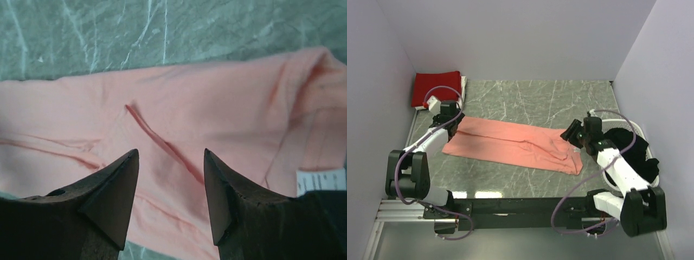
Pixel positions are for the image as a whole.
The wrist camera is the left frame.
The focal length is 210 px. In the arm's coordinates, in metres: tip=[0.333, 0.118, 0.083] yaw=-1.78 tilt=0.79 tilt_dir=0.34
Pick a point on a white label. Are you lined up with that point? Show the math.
White label: pixel (320, 179)
Going straight down, the gripper lands at: (208, 132)
Offset right in the picture: about 0.098 m
Offset up in the picture: about -0.027 m
Picture right, in the arm's axes = (cos(yaw), sin(yaw)) = (cos(-1.78), sin(-1.78)) = (-0.208, -0.978)
Picture up, in the arm's axes = (-sin(yaw), cos(yaw)) = (0.978, -0.208)
Move = offset right * picture right + offset up * picture up = 0.098 * (-0.208, -0.978) + (-0.027) * (0.978, -0.208) = (-0.047, -0.090) m
Goal = tip + move = (0.333, 0.118) + (-0.047, -0.090) = (0.286, 0.028) m
Distance to move = sqrt((-0.047)^2 + (-0.090)^2) = 0.102 m
Lined up (within 0.02 m)? 0.102 >= 0.02, so no
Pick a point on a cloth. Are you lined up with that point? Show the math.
Cloth: pixel (206, 92)
Going straight down, the gripper lands at: (208, 132)
Offset right in the picture: about 0.000 m
Offset up in the picture: about 0.040 m
Picture right, in the arm's axes = (cos(yaw), sin(yaw)) = (cos(-1.78), sin(-1.78)) = (-0.208, -0.978)
Picture up, in the arm's axes = (-sin(yaw), cos(yaw)) = (0.978, -0.208)
Move = offset right * picture right + offset up * picture up = 0.000 * (-0.208, -0.978) + 0.040 * (0.978, -0.208) = (0.039, -0.008) m
Goal = tip + move = (0.333, 0.118) + (0.039, -0.008) = (0.372, 0.110) m
Distance to move = sqrt(0.039^2 + (-0.008)^2) = 0.040 m
Lined up (within 0.02 m)? 0.040 >= 0.02, so no
